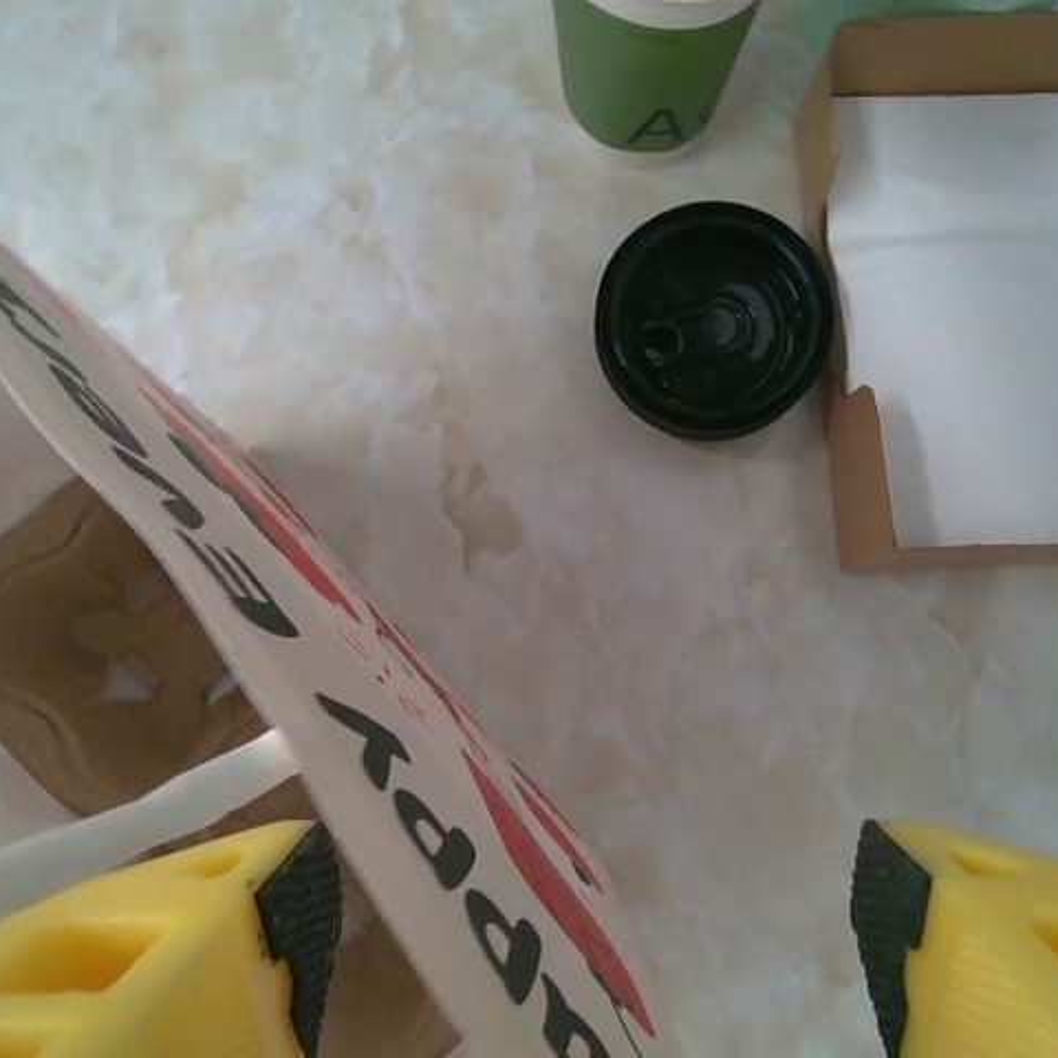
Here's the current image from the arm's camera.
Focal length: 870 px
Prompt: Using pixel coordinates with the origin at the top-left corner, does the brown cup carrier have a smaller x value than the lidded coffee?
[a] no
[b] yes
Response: [b]

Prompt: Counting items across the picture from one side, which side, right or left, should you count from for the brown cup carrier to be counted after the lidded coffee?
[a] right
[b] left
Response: [a]

